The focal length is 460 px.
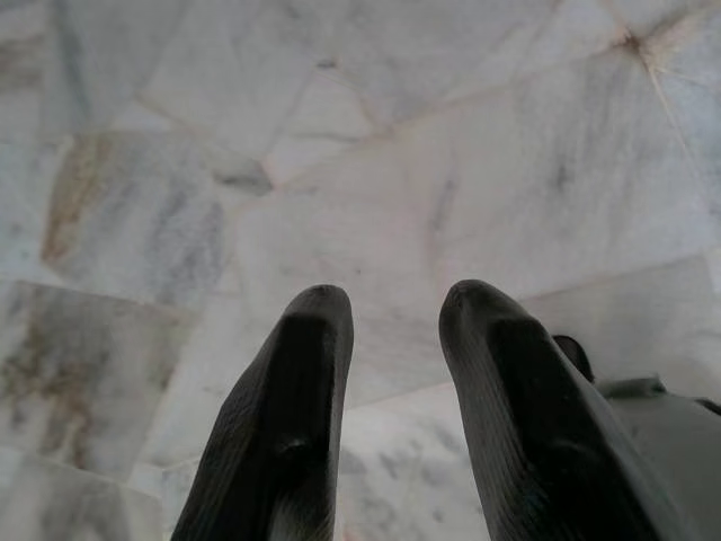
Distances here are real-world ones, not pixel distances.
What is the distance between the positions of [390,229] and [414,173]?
0.096m

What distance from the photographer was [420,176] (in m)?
0.717

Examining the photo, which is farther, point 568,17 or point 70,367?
point 70,367

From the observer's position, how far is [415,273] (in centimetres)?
70.6

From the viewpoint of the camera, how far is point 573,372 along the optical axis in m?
0.068

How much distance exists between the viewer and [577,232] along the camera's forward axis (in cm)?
64.9

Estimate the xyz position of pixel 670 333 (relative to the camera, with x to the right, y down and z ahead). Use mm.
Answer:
(407, 79, 608)

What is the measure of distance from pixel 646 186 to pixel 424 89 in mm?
355

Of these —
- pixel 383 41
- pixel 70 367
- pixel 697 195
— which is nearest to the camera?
pixel 697 195

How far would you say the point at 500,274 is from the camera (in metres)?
0.671

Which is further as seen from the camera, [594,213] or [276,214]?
[276,214]

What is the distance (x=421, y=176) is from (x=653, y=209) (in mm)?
327

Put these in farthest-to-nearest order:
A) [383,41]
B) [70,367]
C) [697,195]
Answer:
[70,367], [383,41], [697,195]

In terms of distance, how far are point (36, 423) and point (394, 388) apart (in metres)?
0.734

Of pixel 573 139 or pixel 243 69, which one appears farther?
pixel 243 69

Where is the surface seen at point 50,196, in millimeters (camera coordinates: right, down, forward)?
(-644, -157, 935)

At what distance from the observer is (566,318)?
64.4cm

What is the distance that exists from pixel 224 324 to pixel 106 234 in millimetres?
318

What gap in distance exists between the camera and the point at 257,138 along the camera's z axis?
82.1 centimetres

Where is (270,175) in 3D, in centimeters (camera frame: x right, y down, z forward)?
(-16.3, -17.1, 80.4)

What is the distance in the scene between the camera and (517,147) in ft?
2.235

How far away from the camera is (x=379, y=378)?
0.709m

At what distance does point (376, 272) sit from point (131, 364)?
0.505 meters
